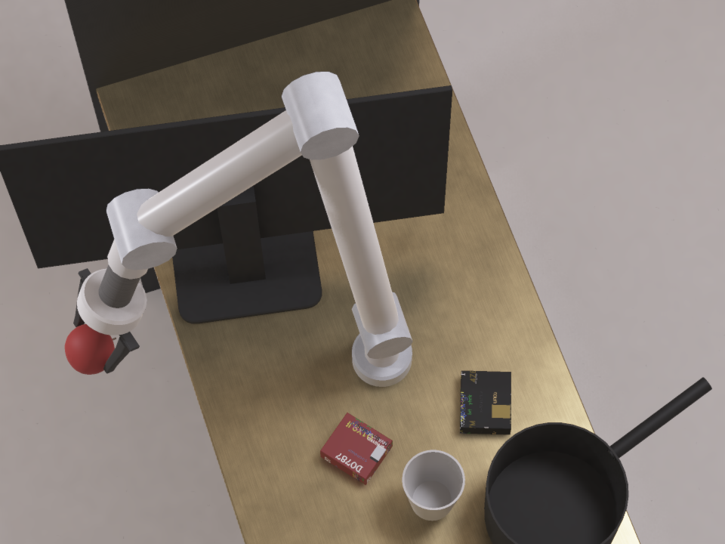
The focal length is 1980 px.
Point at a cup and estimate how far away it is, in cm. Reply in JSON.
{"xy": [433, 483], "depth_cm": 290.1}
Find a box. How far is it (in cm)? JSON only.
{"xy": [356, 448], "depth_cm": 289.8}
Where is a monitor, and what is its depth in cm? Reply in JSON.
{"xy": [272, 210], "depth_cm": 287.5}
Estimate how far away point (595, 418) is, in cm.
381.2
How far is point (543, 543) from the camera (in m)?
2.863
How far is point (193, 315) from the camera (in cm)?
300.5
